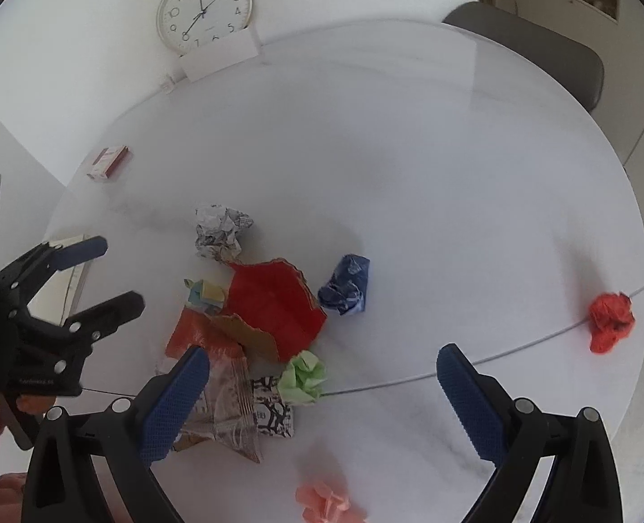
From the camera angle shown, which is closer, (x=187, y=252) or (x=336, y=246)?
(x=336, y=246)

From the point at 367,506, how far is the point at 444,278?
19.6 centimetres

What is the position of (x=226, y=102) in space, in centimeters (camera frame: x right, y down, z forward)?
(-17.5, -29.5, 43.0)

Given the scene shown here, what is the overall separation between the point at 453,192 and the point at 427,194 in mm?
28

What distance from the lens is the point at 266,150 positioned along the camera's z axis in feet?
1.083

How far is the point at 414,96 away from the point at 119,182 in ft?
1.739

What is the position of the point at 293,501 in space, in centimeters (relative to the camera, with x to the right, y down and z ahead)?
(-2.3, 18.9, 15.8)

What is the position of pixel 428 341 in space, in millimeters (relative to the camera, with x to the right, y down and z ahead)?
(82, 61, 195)

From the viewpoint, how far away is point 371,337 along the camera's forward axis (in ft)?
0.677

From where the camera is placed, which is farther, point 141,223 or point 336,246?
point 141,223

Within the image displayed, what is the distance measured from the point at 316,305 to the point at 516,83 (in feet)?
1.630

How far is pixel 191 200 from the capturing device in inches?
12.71

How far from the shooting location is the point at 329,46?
0.463 meters

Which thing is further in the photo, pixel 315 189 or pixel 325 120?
pixel 325 120

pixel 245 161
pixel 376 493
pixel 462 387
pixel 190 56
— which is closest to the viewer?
pixel 462 387

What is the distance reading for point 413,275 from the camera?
22.1cm

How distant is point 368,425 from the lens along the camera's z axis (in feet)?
0.581

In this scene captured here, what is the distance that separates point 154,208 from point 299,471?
36.7 centimetres

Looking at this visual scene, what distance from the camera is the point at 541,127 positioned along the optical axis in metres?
0.263

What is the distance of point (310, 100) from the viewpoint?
0.366 m

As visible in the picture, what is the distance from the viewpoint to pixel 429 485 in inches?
5.68

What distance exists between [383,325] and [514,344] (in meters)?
0.112

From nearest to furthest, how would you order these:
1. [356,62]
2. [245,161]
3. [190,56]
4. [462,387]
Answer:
1. [462,387]
2. [245,161]
3. [356,62]
4. [190,56]
